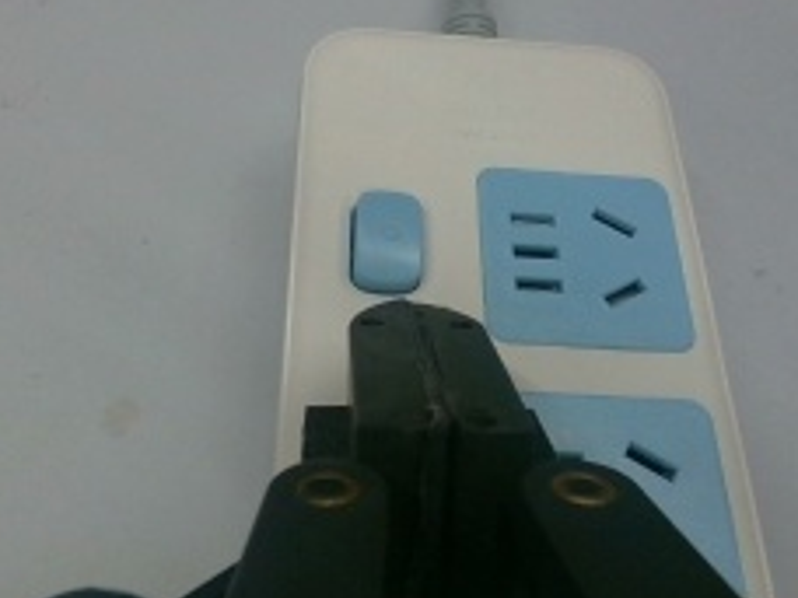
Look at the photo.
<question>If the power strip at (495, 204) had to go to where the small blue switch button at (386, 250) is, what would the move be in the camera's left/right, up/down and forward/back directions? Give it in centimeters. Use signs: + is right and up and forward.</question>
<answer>(-1.9, -0.9, -0.8)</answer>
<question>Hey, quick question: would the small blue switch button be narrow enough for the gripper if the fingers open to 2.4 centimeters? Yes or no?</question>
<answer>yes</answer>
